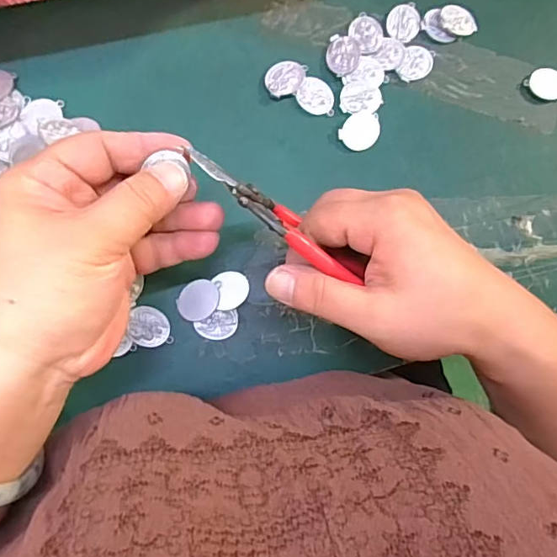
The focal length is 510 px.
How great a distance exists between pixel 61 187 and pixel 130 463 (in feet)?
0.368

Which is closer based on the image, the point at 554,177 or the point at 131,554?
the point at 131,554

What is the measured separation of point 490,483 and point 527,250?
0.190 metres

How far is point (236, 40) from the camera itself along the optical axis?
1.037 feet

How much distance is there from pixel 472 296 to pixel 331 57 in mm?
184

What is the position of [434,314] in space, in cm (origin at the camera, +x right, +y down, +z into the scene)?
(6.6, 1.5, 21.4)

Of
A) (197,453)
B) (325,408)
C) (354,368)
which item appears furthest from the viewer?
(354,368)

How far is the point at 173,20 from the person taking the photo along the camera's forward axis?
31.6 cm

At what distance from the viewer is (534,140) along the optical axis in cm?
32.8

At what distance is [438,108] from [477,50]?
0.162 ft

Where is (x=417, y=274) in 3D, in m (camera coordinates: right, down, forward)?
(0.059, -0.002, 0.215)

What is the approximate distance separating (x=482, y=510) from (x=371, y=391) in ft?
0.305

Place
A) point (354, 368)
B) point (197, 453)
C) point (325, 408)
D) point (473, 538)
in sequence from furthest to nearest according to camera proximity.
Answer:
point (354, 368) → point (325, 408) → point (197, 453) → point (473, 538)

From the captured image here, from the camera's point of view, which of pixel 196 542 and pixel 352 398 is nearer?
pixel 196 542

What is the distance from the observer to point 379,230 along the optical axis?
223 millimetres

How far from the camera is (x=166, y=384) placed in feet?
0.955

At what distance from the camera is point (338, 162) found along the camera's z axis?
0.314 meters

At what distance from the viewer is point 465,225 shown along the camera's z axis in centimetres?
31.7

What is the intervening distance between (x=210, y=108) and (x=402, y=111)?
0.393 ft

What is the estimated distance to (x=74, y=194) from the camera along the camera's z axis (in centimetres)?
21.6

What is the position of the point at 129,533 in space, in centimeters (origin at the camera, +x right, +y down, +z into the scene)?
(-4.8, 8.1, 16.4)

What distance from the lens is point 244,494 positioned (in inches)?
7.37
